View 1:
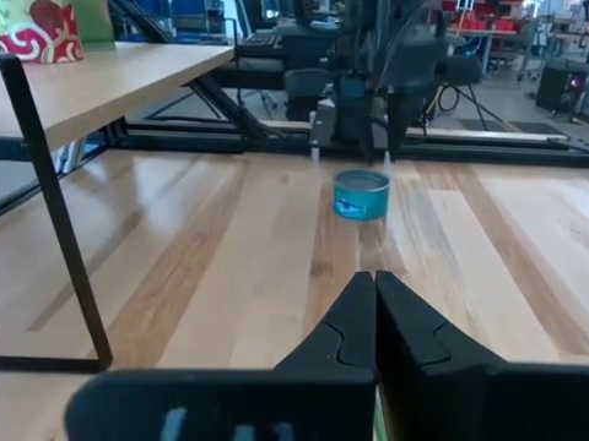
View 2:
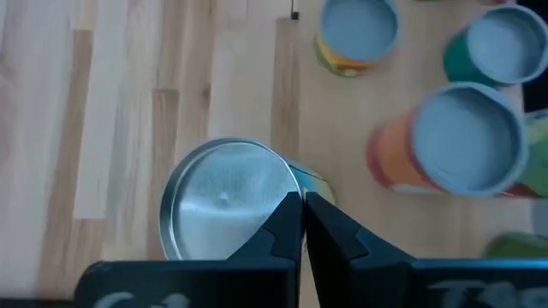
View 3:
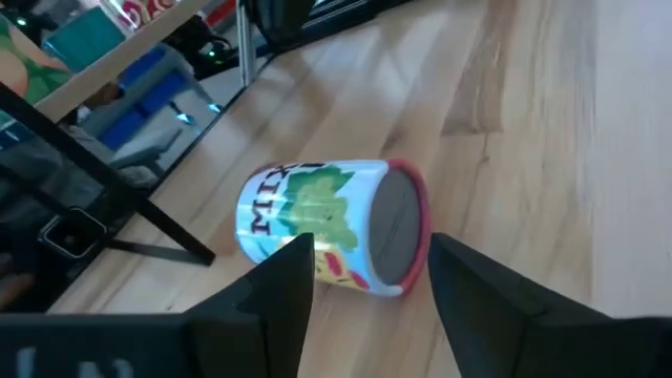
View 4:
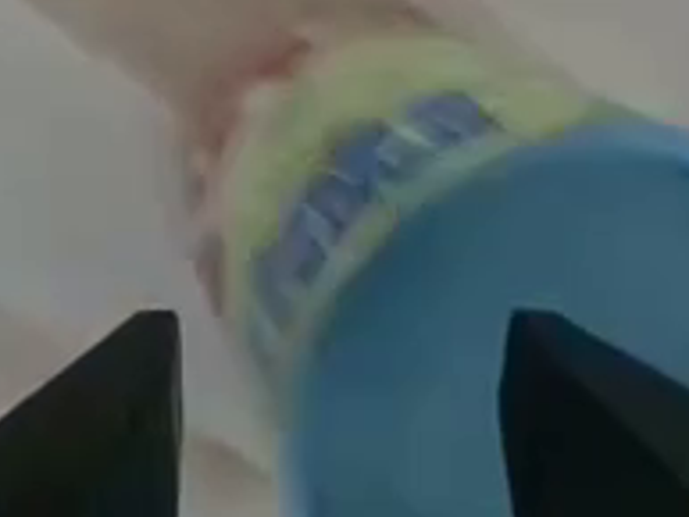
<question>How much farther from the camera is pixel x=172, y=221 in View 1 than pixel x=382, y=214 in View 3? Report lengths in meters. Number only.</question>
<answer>0.277</answer>
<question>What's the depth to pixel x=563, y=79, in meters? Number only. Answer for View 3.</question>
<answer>0.221</answer>
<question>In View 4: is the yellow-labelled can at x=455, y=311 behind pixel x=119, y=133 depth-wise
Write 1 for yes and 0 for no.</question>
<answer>0</answer>
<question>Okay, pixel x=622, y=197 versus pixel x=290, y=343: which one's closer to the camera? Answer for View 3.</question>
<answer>pixel x=290, y=343</answer>
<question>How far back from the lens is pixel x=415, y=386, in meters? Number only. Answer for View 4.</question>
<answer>0.117</answer>
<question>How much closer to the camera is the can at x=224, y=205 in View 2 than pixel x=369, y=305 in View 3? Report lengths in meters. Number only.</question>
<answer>0.055</answer>
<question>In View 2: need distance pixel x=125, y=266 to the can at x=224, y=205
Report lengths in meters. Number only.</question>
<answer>0.090</answer>
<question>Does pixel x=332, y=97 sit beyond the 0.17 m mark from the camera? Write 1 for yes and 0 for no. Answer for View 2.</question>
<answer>1</answer>
